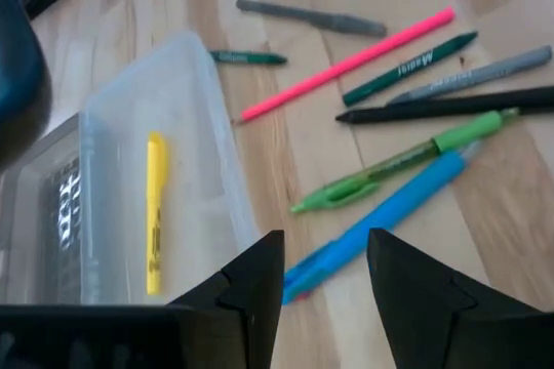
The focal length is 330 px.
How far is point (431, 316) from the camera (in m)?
0.066
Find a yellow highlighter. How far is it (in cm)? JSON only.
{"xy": [157, 150], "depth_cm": 28.0}
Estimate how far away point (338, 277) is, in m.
0.199
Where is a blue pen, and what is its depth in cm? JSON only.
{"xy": [308, 275], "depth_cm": 19.4}
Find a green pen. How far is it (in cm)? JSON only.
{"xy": [353, 188], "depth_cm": 20.2}
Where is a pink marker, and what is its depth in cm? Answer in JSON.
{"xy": [442, 18], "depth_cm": 21.1}
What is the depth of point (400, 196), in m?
0.185
